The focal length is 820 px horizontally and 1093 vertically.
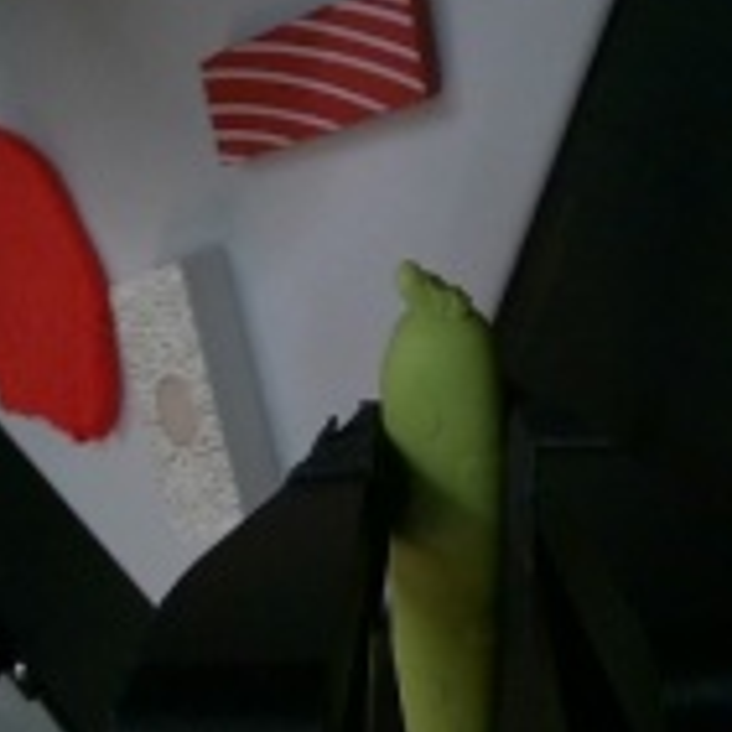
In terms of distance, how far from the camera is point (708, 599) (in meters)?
0.079

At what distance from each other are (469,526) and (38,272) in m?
0.243

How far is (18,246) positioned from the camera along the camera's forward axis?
32.2cm

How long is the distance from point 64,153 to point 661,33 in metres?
0.218

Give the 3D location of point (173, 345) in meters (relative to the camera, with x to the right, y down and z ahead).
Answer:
(-0.061, -0.005, 0.264)

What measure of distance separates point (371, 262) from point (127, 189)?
103 millimetres

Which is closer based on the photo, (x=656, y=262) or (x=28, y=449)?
(x=656, y=262)

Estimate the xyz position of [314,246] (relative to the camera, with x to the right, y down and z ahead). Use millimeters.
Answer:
(-15, -27, 246)

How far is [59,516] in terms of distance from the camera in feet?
1.179

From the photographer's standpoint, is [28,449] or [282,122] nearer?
[282,122]

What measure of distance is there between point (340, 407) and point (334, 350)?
1.4cm

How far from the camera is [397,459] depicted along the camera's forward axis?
0.413ft

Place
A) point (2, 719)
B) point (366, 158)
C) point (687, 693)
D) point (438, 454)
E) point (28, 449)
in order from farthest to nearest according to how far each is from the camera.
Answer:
point (2, 719)
point (28, 449)
point (366, 158)
point (438, 454)
point (687, 693)

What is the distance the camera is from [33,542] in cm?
37.6

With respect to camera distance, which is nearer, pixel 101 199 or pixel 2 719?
pixel 101 199

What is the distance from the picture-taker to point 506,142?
20.4cm

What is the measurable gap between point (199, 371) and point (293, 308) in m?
0.033

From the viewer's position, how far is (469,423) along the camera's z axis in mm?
122

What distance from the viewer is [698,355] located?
188 mm

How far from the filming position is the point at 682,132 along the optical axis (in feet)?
0.593

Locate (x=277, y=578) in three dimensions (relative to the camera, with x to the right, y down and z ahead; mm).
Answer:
(-9, 17, 89)

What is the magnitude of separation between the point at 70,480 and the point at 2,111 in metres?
0.115

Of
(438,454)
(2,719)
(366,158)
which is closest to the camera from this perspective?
(438,454)
